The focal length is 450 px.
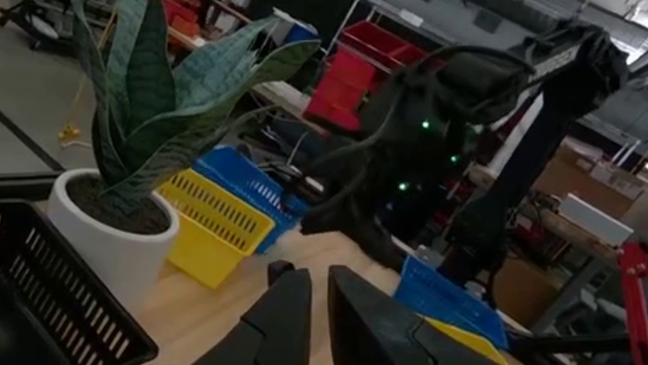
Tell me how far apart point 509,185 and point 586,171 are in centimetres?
156.2

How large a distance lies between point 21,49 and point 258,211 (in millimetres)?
3503

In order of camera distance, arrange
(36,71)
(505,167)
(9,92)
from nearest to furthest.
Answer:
1. (505,167)
2. (9,92)
3. (36,71)

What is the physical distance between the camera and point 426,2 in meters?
4.117

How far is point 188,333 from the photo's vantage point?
0.347 metres

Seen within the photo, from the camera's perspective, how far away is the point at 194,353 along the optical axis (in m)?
0.332

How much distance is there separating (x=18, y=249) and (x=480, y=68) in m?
0.438

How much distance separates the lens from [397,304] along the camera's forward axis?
0.082 m

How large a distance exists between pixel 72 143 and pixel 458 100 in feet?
7.562

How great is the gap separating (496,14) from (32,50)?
3.735m

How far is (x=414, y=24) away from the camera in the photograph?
4.127m

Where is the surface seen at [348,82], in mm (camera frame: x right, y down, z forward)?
(114, -481, 2235)

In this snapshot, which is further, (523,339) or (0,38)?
(0,38)

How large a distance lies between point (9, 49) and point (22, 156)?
155.3 centimetres

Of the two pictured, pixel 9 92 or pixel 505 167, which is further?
pixel 9 92

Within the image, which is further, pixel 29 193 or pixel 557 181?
pixel 557 181

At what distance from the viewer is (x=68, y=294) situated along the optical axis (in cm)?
26.0

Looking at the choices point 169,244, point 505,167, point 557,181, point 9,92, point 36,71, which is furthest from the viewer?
point 36,71

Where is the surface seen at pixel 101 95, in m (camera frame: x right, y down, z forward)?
(-0.131, -0.052, 0.257)

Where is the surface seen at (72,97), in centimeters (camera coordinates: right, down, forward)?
(-162.3, -54.8, 279.1)

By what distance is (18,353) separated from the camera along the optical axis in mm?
246

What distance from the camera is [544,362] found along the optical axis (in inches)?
28.62

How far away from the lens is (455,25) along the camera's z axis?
13.454ft
